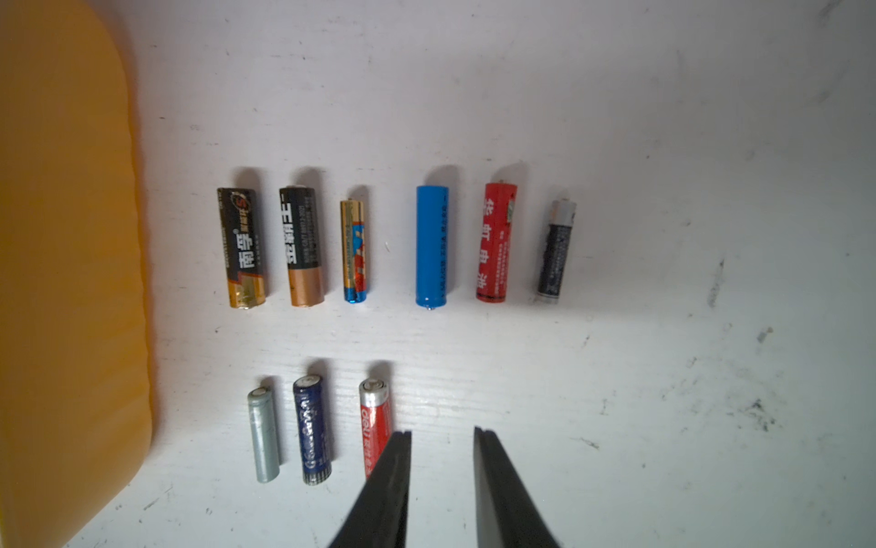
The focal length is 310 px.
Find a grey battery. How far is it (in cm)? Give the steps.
Location: (263, 423)
Edges: (258, 388), (269, 481)
Size in pixels = sqrt((269 - 258)**2 + (481 - 388)**2) = 94 px
Physical size ~ 4.4 cm
Distance from the camera = focal length * physical size / size in pixels = 310 * 4.4 / 94 = 14.5 cm
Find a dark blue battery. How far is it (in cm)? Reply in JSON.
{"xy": [430, 195], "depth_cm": 12.5}
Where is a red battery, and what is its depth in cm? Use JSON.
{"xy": [500, 195], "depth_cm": 12.4}
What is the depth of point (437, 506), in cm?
16.1
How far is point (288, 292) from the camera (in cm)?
14.5
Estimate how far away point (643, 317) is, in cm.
14.3
